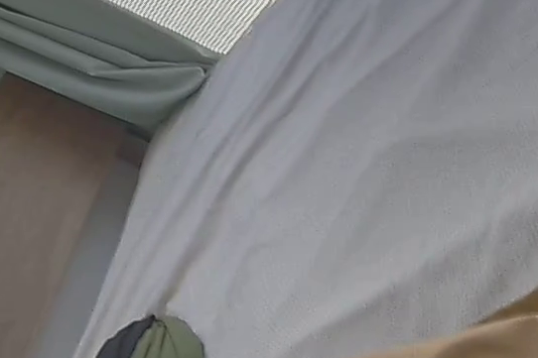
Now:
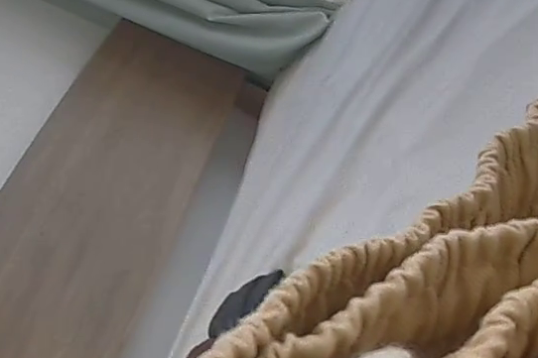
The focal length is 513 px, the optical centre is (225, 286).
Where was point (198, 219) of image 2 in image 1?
[82, 268]
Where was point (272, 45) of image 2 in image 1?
[152, 98]
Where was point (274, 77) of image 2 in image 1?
[154, 129]
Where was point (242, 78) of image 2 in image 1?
[124, 130]
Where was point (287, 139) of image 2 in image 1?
[164, 189]
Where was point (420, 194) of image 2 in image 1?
[274, 243]
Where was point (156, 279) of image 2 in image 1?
[41, 328]
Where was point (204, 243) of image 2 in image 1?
[89, 292]
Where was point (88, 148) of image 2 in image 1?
out of view
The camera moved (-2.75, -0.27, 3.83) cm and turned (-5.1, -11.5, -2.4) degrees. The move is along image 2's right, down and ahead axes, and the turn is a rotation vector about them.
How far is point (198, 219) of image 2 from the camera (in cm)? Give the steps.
Match in image 1: (82, 268)
Lens distortion: small
With the camera's turn undone = (82, 268) rotated by (5.1, 11.5, 2.4) degrees = (190, 220)
Parallax in x = 190 - 198 = -8 px, too small to triangulate
Estimated depth ≈ 122.0 cm
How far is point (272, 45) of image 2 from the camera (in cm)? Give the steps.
Match in image 1: (152, 98)
Lens distortion: too large to triangulate
Estimated depth ≈ 121.5 cm
